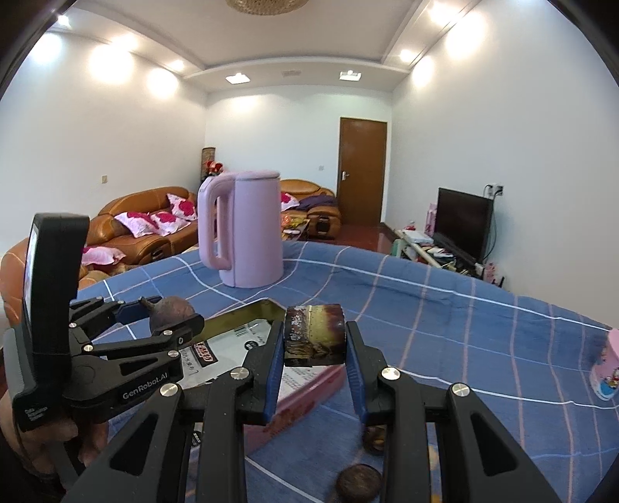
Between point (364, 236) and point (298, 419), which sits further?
point (364, 236)

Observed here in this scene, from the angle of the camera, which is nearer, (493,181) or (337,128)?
(493,181)

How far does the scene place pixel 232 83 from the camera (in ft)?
10.647

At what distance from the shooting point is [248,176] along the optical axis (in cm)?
37.4

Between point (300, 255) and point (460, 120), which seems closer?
point (300, 255)

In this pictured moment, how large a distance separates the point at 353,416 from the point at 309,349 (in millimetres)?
153

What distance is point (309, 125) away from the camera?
377.5 centimetres

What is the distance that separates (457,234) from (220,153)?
164.97 inches

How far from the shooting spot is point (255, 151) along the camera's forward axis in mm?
3948

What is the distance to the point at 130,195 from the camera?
2.044 m

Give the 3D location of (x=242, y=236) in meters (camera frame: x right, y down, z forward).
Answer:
(-0.124, -0.052, 0.410)

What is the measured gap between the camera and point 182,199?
2834mm

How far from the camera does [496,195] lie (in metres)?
1.235

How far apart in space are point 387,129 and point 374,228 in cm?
196.3

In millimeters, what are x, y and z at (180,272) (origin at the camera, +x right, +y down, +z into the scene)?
(-271, 14, 438)

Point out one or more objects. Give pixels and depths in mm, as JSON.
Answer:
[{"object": "cut chunk", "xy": [314, 335], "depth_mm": 104}]

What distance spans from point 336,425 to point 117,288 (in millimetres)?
434

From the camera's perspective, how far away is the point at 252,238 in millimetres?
417
